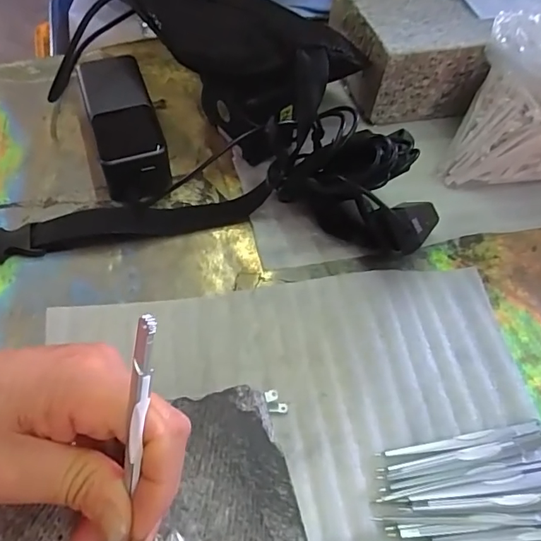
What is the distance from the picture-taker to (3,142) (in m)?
0.41

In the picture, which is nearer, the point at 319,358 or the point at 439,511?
the point at 439,511

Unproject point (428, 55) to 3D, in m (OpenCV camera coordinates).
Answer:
(0.133, -0.182, 0.399)

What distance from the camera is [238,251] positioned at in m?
0.37

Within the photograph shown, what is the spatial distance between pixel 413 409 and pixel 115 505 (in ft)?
0.66

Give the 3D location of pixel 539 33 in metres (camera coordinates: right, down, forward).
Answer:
(0.204, -0.180, 0.361)

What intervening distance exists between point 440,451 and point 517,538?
55 millimetres

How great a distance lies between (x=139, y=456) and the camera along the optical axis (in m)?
0.18

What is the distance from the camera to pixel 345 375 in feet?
1.05

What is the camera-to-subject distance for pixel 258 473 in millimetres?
238

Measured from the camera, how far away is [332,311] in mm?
338

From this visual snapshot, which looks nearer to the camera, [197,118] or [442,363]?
[442,363]

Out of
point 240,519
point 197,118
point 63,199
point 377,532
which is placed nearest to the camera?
point 240,519

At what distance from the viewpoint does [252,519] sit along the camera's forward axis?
22.8 centimetres

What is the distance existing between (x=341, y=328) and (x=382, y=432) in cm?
7.0

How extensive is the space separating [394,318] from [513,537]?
0.14 metres

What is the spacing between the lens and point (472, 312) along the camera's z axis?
1.174 feet

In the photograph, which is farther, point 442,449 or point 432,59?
point 432,59

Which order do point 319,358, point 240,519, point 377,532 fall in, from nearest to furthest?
1. point 240,519
2. point 377,532
3. point 319,358

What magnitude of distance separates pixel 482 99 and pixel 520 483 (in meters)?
0.29

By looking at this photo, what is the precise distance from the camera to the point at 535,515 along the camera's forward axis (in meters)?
0.28

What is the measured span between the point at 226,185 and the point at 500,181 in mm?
233

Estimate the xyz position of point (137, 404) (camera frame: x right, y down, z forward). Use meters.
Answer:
(-0.047, 0.047, 0.167)
